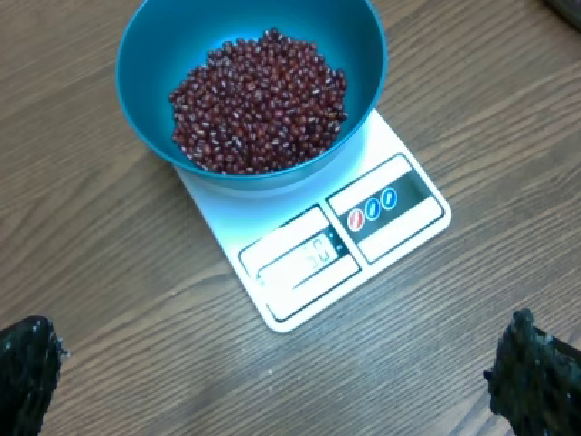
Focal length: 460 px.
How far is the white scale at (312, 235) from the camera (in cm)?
33.3
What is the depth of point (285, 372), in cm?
30.9
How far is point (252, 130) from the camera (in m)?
0.31
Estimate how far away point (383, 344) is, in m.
0.31
